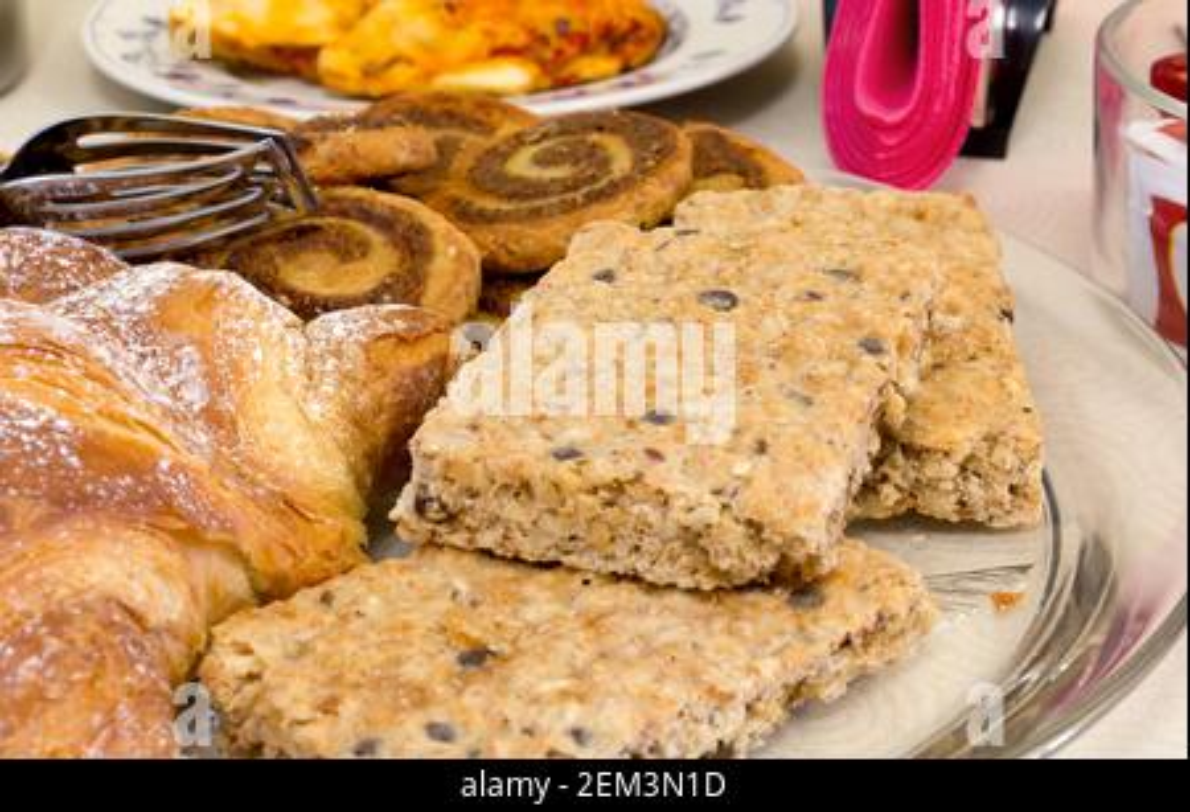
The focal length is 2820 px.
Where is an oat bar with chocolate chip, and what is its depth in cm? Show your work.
Pixel: (551, 659)
Edges: (202, 675), (932, 622)
Size in the image = √((932 − 202)² + (675 − 622)²) = 732 px
True size ≈ 12.6 cm
Distance from the camera = focal length × true size / size in the image = 2820 × 12.6 / 732 = 48.5 cm
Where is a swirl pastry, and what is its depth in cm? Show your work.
Pixel: (360, 257)
Edges: (204, 255), (477, 260)
Size in the image = √((477 − 204)² + (260 − 255)²) = 273 px
True size ≈ 5.8 cm
Distance from the camera = focal length × true size / size in the image = 2820 × 5.8 / 273 = 59.9 cm
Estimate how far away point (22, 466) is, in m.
0.497
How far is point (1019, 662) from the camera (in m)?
0.509
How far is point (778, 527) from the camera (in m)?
0.494
